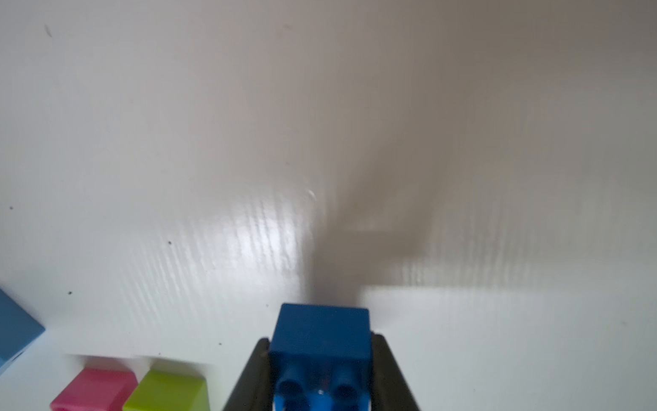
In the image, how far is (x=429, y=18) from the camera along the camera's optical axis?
0.281 feet

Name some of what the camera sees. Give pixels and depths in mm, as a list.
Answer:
- small dark blue brick [320,367]: 87 mm

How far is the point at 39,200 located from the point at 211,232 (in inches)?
2.94

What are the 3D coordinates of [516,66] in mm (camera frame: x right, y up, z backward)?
(57, 40, -89)

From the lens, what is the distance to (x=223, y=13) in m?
0.09

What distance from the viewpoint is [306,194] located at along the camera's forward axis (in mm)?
108

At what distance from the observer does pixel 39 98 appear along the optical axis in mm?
98

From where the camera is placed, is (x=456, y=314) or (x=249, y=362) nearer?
(x=249, y=362)

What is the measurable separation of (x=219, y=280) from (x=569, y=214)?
0.14 metres

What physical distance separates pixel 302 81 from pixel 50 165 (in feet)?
0.35

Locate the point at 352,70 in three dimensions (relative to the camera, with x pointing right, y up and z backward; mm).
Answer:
(8, 41, -91)

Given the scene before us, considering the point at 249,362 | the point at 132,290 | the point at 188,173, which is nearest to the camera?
the point at 249,362

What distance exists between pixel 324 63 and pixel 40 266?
155 millimetres

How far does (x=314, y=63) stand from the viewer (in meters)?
0.09

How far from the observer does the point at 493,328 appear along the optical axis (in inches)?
4.84

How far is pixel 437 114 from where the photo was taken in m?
0.10

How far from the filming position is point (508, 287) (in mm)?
116

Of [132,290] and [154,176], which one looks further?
[132,290]
